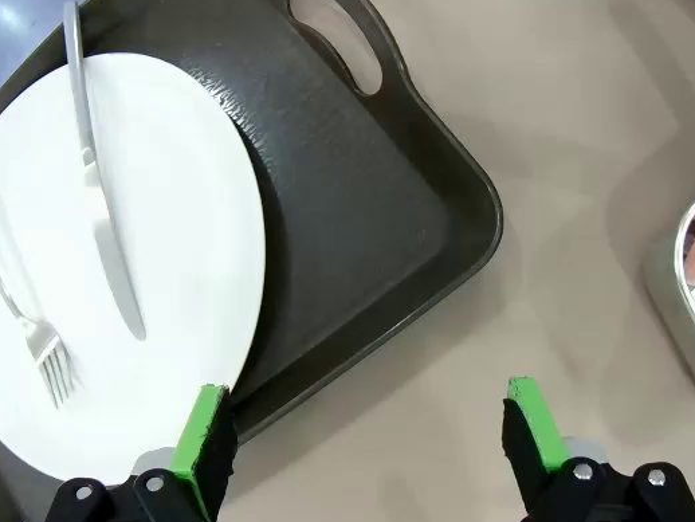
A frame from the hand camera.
**How far off is pixel x=617, y=71 from whoever took this picture?**
around 9.2 in

**What's the distance from my viewpoint to pixel x=81, y=285?**
around 10.0 in

**Work out which of pixel x=692, y=239 and pixel x=113, y=89 is closer to the camera.**
pixel x=692, y=239

**How far into the scene is pixel x=208, y=287, counting from the camera?**
around 9.3 in

**How much is the distance from pixel x=81, y=285 to pixel x=617, y=71?**
around 13.1 in

